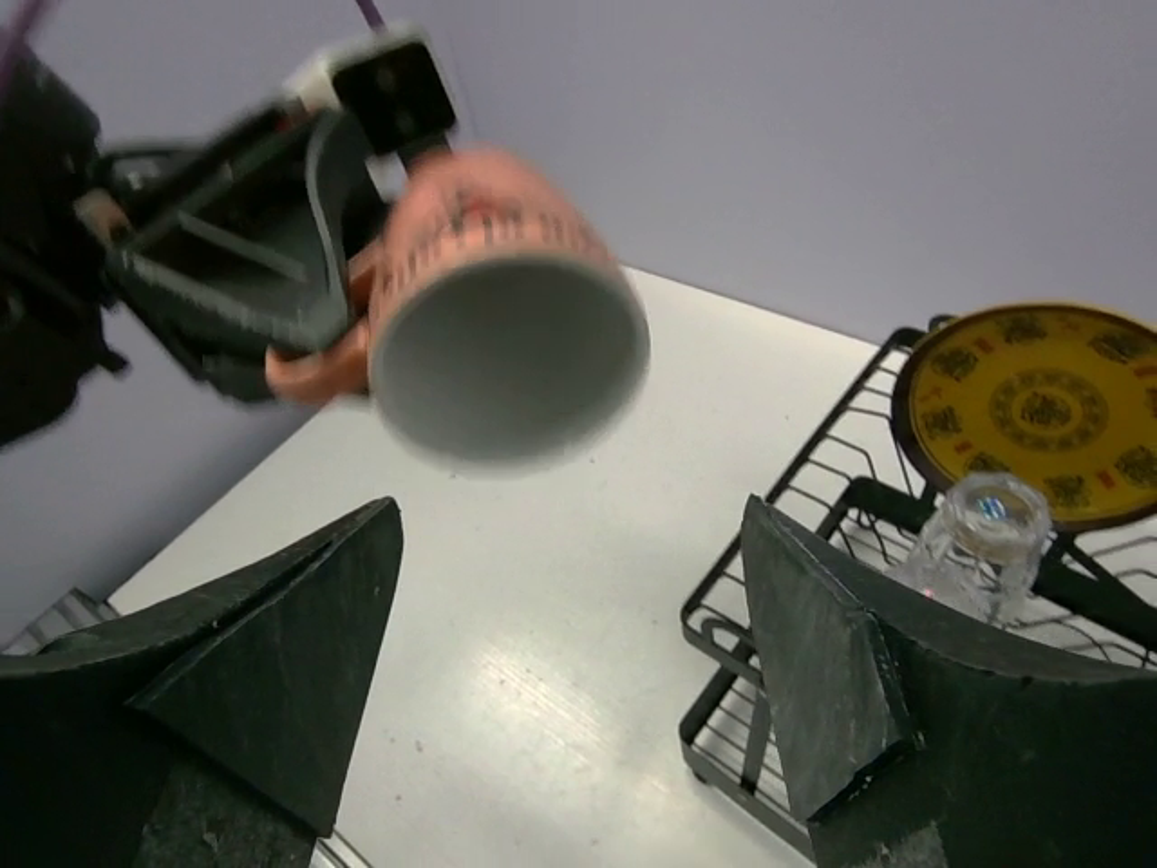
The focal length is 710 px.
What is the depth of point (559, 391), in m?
0.185
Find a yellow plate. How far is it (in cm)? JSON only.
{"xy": [1038, 393], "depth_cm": 38.2}
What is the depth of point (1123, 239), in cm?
58.2
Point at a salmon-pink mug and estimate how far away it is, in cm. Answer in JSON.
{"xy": [512, 342], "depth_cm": 17.6}
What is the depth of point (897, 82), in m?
0.604
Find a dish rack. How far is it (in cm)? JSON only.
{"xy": [850, 487], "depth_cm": 61.4}
